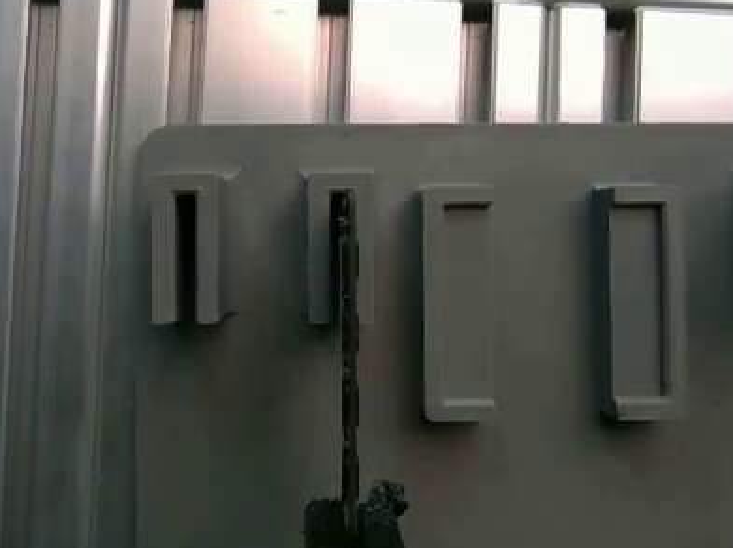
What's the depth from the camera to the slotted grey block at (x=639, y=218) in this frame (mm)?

187 millimetres

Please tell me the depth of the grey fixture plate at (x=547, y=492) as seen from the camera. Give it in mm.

194 millimetres

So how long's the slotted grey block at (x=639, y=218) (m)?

0.058 metres

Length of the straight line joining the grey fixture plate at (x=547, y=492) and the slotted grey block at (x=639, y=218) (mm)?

75 millimetres

